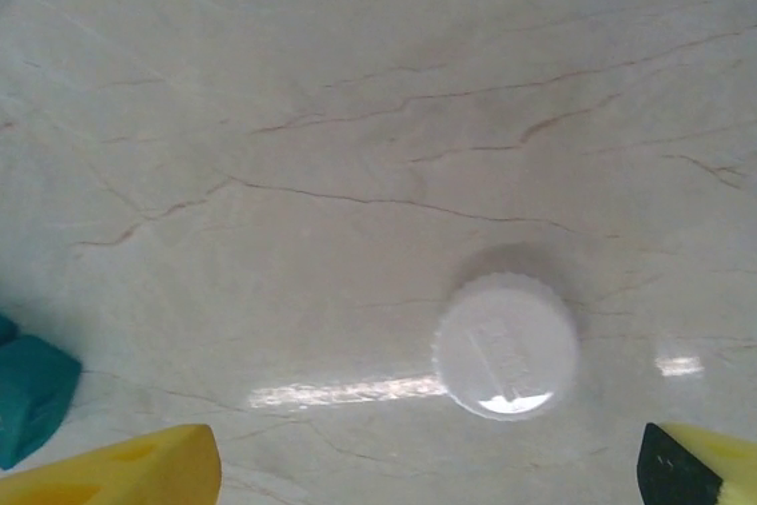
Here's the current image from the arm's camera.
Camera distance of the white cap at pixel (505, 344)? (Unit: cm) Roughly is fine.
Maybe 15 centimeters.
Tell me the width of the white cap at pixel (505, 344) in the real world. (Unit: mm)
Something like 39 millimeters.
